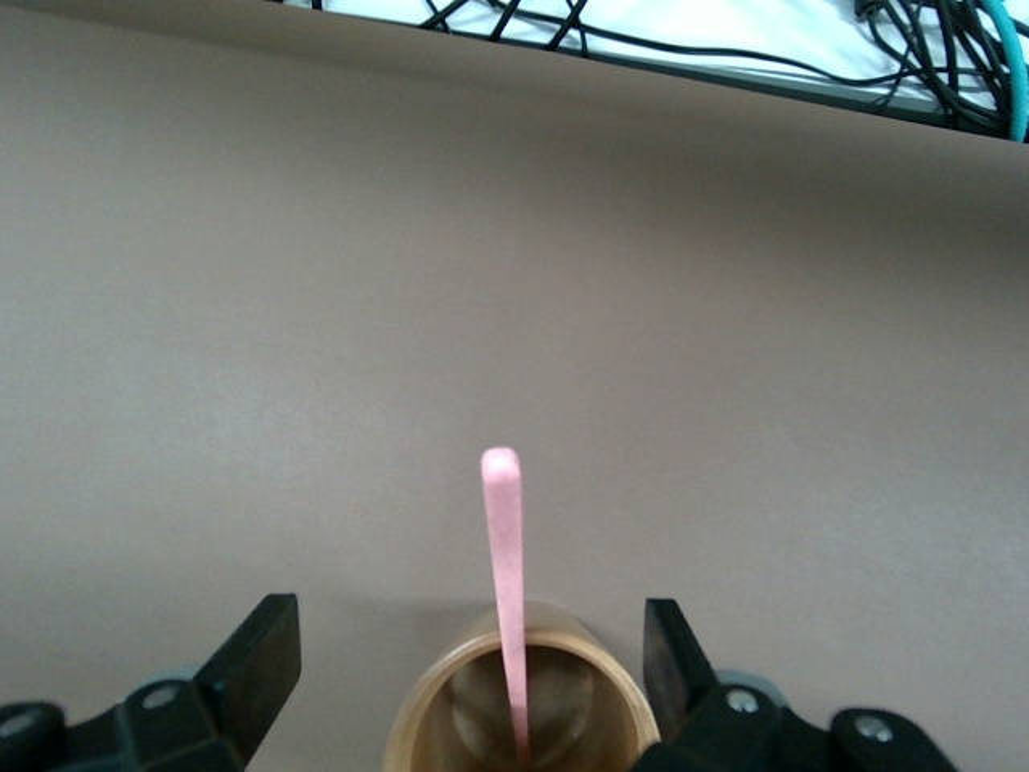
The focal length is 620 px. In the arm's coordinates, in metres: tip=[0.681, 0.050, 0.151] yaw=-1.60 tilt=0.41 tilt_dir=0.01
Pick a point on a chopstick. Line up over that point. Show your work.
Chopstick: pixel (505, 563)
Going straight down, the gripper lands at: (501, 595)
Gap right in the picture ≈ 0.009 m
Gap up in the picture ≈ 0.013 m
Picture right, in the arm's axes = (cos(yaw), sin(yaw)) = (cos(-1.60), sin(-1.60)) = (-0.029, -1.000)
Picture up, in the arm's axes = (-sin(yaw), cos(yaw)) = (1.000, -0.029)
Move = gap right × picture right + gap up × picture up = 0.009 × (-0.029, -1.000) + 0.013 × (1.000, -0.029) = (0.013, -0.009) m
Goal = tip + move = (0.681, 0.050) + (0.013, -0.009) = (0.694, 0.041) m
Length of the move = √(0.013² + (-0.009)²) = 0.016 m
Already lined up (within 0.02 m)? 0.016 < 0.02, so yes
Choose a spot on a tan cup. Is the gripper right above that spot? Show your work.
Tan cup: pixel (576, 711)
Going straight down, the gripper lands at: (501, 595)
Gap right in the picture ≈ 0.036 m
Gap up in the picture ≈ -0.052 m
Picture right, in the arm's axes = (cos(yaw), sin(yaw)) = (cos(-1.60), sin(-1.60)) = (-0.029, -1.000)
Picture up, in the arm's axes = (-sin(yaw), cos(yaw)) = (1.000, -0.029)
Move = gap right × picture right + gap up × picture up = 0.036 × (-0.029, -1.000) + (-0.052) × (1.000, -0.029) = (-0.053, -0.034) m
Goal = tip + move = (0.681, 0.050) + (-0.053, -0.034) = (0.628, 0.016) m
Length of the move = √((-0.053)² + (-0.034)²) = 0.063 m
Lined up (within 0.02 m)? 0.063 ≥ 0.02, so no
